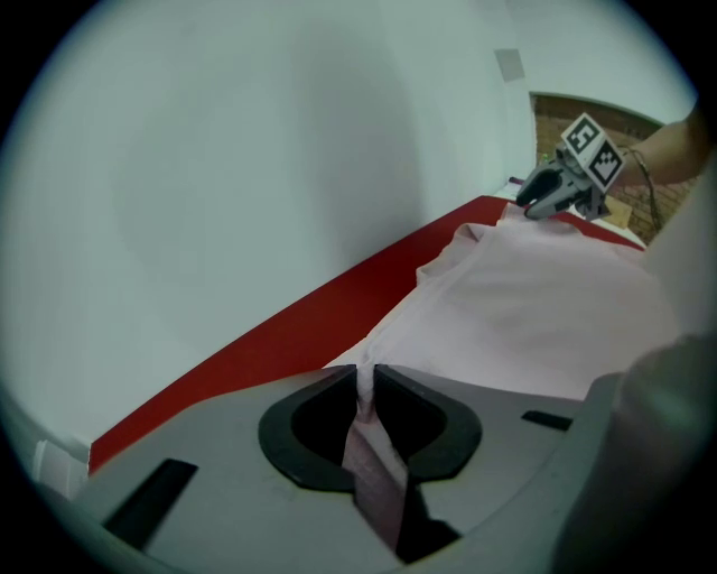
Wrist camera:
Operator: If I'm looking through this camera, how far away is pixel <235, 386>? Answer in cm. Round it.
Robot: It's about 12 cm away.
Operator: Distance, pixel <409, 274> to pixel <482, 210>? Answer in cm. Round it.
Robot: Estimated: 35 cm.
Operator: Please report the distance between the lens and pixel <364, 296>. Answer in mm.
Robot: Around 198 mm.
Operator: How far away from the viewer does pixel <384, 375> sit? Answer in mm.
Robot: Roughly 91 mm from the viewpoint.
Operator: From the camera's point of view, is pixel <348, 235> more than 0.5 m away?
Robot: No.
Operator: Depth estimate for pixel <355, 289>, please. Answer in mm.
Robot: About 210 mm.
